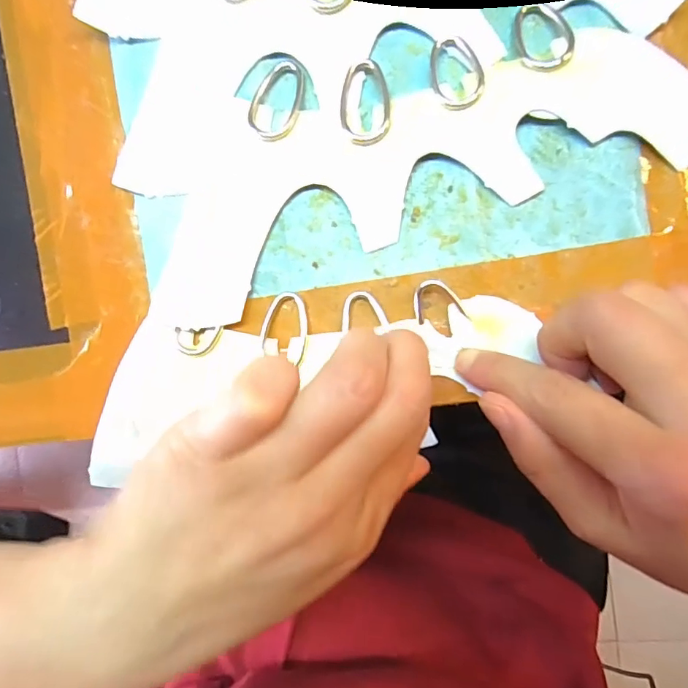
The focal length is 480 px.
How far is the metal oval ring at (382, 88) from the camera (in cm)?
18.9
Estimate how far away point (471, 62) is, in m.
0.180
